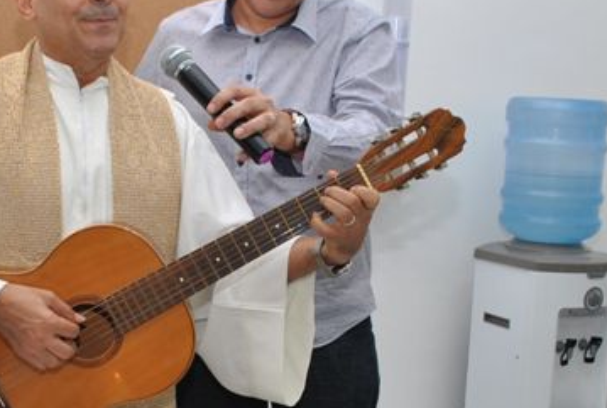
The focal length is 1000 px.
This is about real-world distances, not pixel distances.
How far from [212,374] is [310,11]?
81 centimetres

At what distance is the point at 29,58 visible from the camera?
72.7 inches

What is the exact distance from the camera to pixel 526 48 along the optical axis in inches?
138

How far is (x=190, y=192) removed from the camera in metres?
1.92

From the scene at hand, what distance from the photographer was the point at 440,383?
348 cm

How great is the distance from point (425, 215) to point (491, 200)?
0.95 ft

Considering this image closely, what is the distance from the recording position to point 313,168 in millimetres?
1984

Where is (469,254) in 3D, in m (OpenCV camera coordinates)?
(0.56, 0.17, 3.51)

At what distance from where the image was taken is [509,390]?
10.5ft

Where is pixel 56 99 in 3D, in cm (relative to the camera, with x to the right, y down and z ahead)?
(-47, -20, 187)

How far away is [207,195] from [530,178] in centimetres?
176

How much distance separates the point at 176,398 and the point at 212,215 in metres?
0.42

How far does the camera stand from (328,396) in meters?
2.21

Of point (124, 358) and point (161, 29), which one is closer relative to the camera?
point (124, 358)

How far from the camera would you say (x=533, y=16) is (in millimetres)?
3515

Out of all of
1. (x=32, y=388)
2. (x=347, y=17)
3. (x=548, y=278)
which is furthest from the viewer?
(x=548, y=278)

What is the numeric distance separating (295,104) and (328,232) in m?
0.48

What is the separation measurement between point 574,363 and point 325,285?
1.44 metres

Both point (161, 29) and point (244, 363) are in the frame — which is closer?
point (244, 363)

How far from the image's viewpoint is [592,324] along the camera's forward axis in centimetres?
335

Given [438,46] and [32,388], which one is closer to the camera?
[32,388]

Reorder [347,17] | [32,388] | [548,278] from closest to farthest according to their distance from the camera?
[32,388] < [347,17] < [548,278]

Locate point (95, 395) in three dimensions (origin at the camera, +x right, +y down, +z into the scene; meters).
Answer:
(-0.36, 0.33, 1.71)
